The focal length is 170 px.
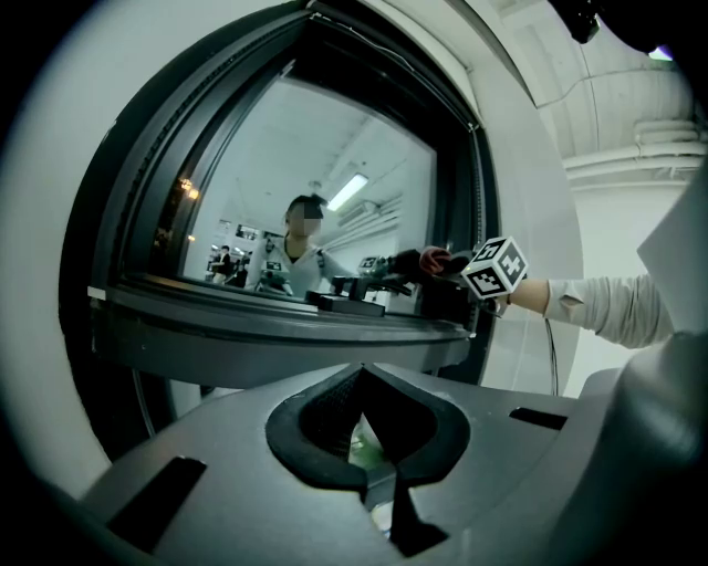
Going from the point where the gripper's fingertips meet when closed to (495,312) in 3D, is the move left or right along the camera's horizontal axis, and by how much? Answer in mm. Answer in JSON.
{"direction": "right", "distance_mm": 276}

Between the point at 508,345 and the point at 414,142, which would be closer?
the point at 508,345

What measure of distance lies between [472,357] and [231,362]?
1.767 ft

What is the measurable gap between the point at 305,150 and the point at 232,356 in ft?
8.363

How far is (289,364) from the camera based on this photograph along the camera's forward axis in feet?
0.604

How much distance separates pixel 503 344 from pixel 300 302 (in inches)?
20.48

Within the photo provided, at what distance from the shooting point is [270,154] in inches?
75.08

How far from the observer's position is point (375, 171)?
2107 mm

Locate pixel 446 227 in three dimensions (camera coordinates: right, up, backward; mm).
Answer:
(300, 186, -514)

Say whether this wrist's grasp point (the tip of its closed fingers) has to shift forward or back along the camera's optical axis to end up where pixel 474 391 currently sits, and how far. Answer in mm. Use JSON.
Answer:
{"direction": "back", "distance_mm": 51}

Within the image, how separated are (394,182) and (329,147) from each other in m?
1.058

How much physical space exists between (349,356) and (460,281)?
0.251m

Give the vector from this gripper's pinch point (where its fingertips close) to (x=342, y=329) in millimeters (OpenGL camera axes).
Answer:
(-27, -7, -93)

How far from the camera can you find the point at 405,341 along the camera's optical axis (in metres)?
0.268

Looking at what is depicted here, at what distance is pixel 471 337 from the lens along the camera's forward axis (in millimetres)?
401

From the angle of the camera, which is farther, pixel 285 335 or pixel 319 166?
pixel 319 166

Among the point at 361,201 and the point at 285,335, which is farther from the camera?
the point at 361,201

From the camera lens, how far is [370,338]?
0.731 ft

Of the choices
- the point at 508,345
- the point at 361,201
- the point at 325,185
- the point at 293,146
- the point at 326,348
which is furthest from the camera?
the point at 361,201

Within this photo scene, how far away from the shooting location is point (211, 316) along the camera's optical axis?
0.131m

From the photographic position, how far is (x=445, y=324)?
38.3 cm

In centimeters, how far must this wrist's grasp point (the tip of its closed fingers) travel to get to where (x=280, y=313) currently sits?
12.5

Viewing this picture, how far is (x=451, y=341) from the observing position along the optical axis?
14.16 inches

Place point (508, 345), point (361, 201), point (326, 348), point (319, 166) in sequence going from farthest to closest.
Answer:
1. point (361, 201)
2. point (319, 166)
3. point (508, 345)
4. point (326, 348)

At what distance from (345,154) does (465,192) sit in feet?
6.218

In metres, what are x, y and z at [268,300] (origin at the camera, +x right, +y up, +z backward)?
(-0.132, -0.027, -0.229)

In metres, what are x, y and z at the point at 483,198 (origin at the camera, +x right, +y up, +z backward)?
(0.392, 0.260, -0.416)
